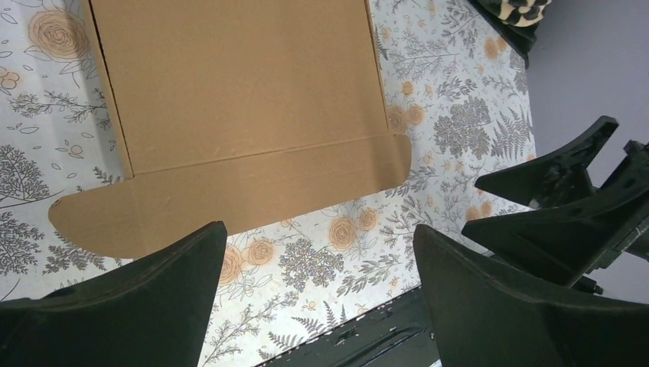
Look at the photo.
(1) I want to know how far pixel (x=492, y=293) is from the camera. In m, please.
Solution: 0.080 meters
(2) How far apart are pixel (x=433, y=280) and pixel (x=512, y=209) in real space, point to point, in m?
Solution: 0.569 meters
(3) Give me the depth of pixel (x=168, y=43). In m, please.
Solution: 0.248 meters
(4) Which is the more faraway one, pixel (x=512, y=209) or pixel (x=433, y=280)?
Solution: pixel (x=512, y=209)
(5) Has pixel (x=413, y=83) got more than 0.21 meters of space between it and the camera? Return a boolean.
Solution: true
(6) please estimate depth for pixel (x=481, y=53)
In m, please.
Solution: 0.566 meters
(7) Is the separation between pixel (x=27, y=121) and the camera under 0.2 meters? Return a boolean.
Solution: false
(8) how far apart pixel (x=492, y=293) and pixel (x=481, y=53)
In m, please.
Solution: 0.597 meters
